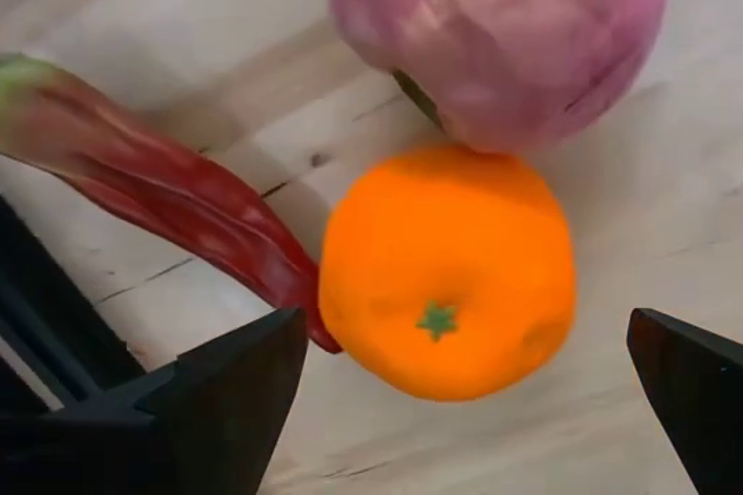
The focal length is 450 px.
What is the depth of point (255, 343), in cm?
8.1
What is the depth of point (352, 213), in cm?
13.6
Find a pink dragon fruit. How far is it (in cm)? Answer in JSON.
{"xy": [512, 68], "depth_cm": 10.2}
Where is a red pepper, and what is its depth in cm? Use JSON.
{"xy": [66, 131], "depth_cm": 12.3}
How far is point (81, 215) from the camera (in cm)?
16.8
